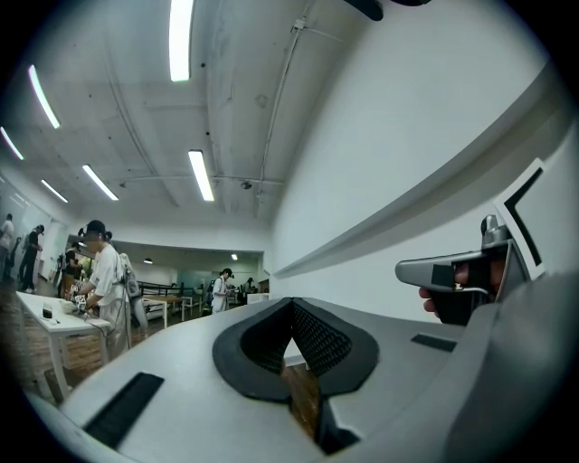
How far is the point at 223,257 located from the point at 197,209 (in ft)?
8.583

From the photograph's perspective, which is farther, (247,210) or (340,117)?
(247,210)

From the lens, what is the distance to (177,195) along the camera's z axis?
9.658 ft

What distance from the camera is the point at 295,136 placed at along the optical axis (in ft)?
5.862

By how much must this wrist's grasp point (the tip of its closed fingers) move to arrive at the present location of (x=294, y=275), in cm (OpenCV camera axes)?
(5.7, 69.0, 212.7)

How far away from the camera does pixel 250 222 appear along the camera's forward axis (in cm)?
378.9

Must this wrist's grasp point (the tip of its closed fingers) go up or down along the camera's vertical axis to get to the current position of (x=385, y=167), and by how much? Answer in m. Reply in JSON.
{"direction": "up", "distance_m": 0.366}

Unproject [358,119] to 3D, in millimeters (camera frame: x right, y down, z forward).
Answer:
(450, -740, 700)

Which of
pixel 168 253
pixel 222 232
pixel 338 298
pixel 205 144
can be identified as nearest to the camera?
pixel 338 298

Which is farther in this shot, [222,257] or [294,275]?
[222,257]

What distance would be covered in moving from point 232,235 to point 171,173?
2.115 m

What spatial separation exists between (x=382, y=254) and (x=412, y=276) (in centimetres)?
74.5

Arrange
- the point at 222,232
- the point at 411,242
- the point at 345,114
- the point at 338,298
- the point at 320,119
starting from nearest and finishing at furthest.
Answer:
1. the point at 411,242
2. the point at 345,114
3. the point at 338,298
4. the point at 320,119
5. the point at 222,232

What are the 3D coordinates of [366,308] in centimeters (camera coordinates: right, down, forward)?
(51.4, 52.5, 78.1)

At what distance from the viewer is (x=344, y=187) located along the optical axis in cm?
88.3

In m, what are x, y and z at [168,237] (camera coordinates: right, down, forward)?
(-3.251, 0.163, 2.942)

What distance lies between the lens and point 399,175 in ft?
1.603

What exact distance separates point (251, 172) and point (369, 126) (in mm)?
2361

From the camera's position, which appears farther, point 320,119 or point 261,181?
point 261,181

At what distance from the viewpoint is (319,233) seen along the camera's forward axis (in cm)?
118.7

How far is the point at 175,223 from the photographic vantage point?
10.198 ft

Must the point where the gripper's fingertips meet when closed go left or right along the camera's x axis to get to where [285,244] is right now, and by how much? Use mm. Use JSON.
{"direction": "left", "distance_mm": 93}

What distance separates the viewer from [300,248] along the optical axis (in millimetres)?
1597

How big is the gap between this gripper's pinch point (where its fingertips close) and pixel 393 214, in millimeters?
812

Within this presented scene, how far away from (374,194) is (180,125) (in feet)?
9.156

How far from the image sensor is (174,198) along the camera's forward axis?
2.994 metres

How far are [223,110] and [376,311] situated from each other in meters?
2.715
